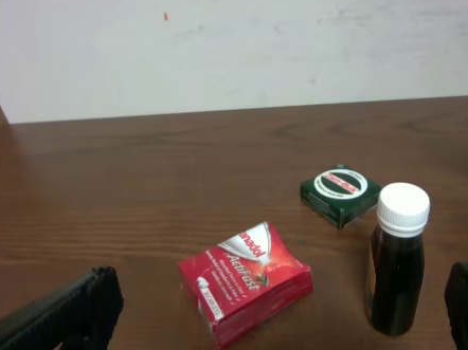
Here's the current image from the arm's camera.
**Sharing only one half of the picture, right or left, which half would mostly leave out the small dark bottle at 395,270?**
left

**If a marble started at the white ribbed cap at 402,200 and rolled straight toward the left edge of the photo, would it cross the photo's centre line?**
yes

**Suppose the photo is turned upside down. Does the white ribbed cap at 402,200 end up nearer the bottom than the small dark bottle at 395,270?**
yes

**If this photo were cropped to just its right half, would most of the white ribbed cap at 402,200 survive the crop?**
yes

